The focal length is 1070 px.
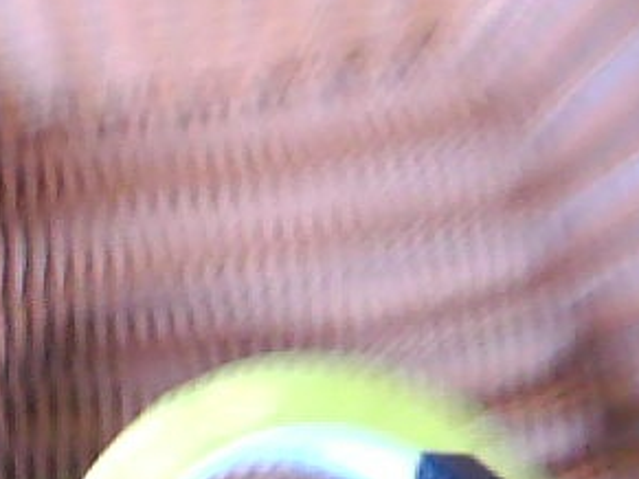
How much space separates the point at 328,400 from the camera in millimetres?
241

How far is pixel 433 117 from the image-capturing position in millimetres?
313

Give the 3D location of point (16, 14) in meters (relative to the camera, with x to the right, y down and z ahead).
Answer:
(-0.076, -0.056, 0.265)

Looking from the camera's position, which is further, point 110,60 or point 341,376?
point 110,60

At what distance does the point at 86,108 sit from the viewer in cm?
29.6

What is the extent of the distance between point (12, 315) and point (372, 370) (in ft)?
0.322

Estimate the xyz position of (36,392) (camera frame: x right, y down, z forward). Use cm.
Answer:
(-7.4, 4.0, 27.7)

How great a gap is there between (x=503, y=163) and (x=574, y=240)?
0.102 feet

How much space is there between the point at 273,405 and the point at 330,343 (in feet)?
0.187

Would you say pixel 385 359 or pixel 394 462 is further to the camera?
pixel 385 359

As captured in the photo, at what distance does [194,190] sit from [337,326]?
0.054 metres

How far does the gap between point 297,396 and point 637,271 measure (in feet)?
0.313

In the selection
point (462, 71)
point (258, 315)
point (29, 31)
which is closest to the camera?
point (29, 31)

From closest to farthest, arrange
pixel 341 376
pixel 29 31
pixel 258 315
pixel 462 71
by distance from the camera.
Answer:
1. pixel 341 376
2. pixel 29 31
3. pixel 258 315
4. pixel 462 71

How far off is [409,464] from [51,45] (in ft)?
0.458

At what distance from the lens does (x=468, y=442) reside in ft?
0.817

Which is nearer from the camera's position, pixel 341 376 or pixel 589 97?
pixel 341 376

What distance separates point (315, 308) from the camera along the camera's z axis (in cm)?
29.4

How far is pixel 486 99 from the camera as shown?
1.026ft

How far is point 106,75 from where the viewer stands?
0.953 ft

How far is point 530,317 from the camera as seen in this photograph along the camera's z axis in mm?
303

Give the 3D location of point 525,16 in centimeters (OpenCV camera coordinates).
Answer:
(5.4, -5.9, 29.6)

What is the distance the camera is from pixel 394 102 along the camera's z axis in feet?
1.025
